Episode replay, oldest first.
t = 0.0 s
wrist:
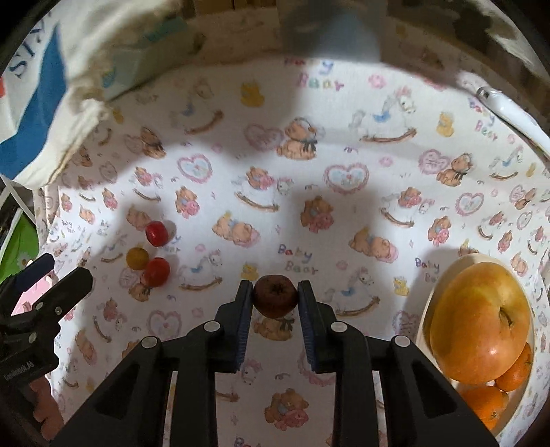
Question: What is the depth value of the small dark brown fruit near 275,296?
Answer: 4.4 inches

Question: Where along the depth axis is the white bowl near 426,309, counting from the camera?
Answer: 4.5 inches

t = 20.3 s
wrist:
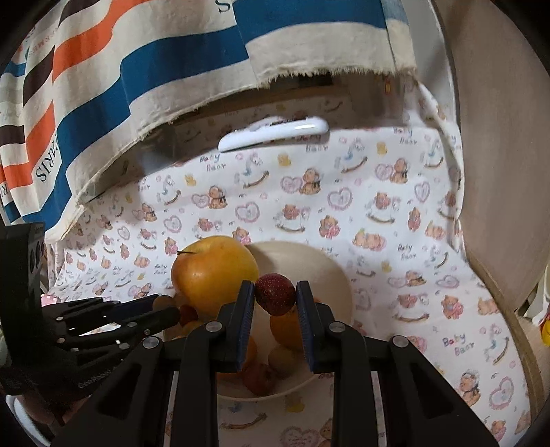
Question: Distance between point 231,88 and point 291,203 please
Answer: 7.5 inches

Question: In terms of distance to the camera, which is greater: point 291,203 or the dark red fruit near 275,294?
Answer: Point 291,203

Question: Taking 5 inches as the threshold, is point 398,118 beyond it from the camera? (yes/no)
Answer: Yes

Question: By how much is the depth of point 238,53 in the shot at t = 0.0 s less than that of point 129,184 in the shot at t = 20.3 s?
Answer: 7.3 inches

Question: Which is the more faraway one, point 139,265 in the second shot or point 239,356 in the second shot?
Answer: Point 139,265 in the second shot

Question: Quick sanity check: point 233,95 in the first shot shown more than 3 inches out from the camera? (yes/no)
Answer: Yes

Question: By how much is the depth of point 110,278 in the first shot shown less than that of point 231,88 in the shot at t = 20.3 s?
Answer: 2.7 inches

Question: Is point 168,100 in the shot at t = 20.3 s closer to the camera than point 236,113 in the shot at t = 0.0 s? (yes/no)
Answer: No

